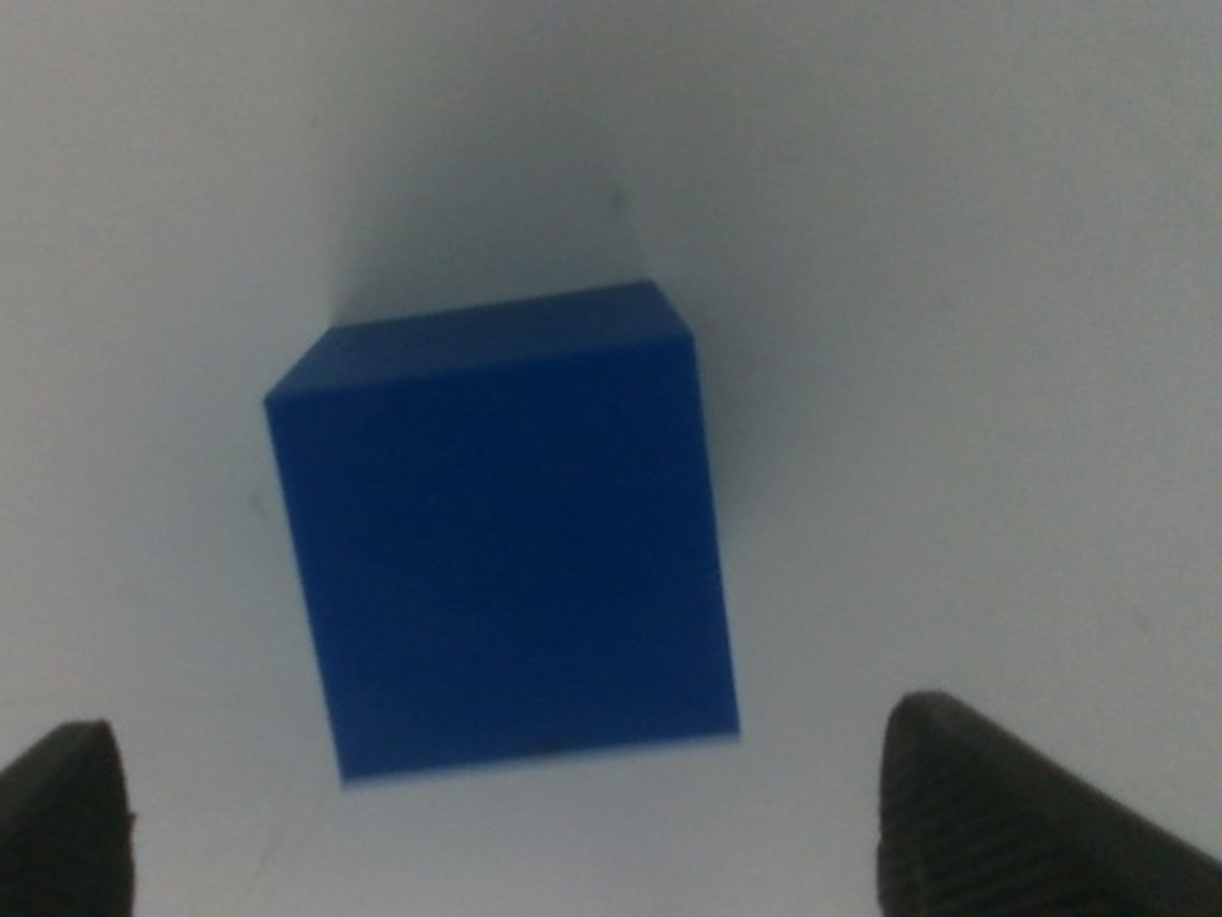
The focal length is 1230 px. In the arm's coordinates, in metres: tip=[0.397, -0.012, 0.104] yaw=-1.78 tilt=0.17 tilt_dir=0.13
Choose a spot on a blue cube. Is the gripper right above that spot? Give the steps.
Blue cube: pixel (503, 533)
Spot straight below the gripper: (531, 676)
Error right in the image ≈ -0.003 m
Error up in the image ≈ 0.018 m
Image right, in the arm's axes = (cos(yaw), sin(yaw)) = (cos(-1.78), sin(-1.78)) = (-0.208, -0.978)
Image up, in the arm's axes = (-sin(yaw), cos(yaw)) = (0.978, -0.208)
Move = error right × image right + error up × image up = -0.003 × (-0.208, -0.978) + 0.018 × (0.978, -0.208) = (0.018, -0.001) m
New position = tip + move = (0.397, -0.012) + (0.018, -0.001) = (0.415, -0.013) m
Length of the move = √(0.018² + (-0.001)²) = 0.018 m
Lined up (within 0.02 m)? 0.018 < 0.02, so yes
